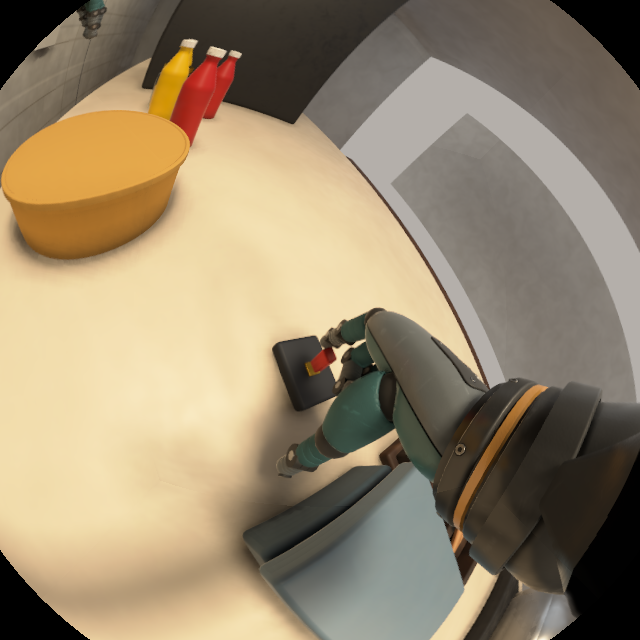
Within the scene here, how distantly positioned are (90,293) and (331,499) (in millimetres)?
314

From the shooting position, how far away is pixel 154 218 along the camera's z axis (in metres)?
0.23

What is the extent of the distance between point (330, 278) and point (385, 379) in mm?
314

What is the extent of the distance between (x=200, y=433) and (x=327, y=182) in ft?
2.23

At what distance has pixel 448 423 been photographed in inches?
2.49

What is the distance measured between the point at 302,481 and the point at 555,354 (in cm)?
598.1

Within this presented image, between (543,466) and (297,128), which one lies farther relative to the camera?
(297,128)

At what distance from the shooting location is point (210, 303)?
248 mm

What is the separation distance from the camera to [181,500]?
0.452 ft

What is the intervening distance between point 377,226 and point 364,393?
2.153ft

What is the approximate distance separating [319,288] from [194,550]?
37.1 cm

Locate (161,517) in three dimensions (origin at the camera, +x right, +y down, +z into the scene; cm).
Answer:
(-13.4, 16.7, 11.8)

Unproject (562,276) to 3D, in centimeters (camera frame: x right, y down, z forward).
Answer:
(506.4, -90.8, 304.0)

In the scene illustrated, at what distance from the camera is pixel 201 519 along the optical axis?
137 millimetres

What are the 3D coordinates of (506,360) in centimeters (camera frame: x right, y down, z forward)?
(426.8, 92.7, 421.4)

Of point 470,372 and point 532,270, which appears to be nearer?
point 470,372

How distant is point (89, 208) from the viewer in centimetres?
12.5

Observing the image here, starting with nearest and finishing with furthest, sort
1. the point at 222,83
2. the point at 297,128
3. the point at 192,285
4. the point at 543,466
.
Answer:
the point at 543,466, the point at 192,285, the point at 222,83, the point at 297,128

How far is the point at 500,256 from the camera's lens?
4.11 meters

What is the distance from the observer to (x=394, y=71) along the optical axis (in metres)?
2.46

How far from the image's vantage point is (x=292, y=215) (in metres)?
0.42

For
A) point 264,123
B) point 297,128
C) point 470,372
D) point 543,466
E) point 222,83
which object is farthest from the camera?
point 297,128
